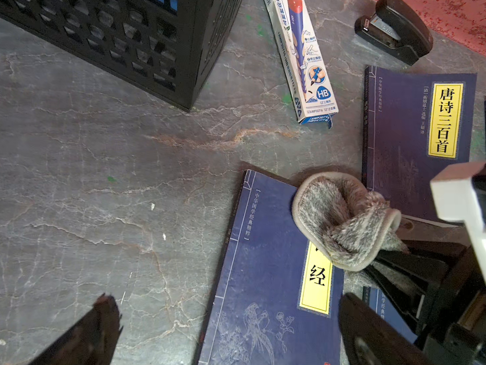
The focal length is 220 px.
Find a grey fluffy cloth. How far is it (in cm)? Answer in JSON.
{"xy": [340, 220], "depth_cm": 23.1}
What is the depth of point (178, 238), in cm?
21.6
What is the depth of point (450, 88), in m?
0.29
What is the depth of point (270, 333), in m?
0.21
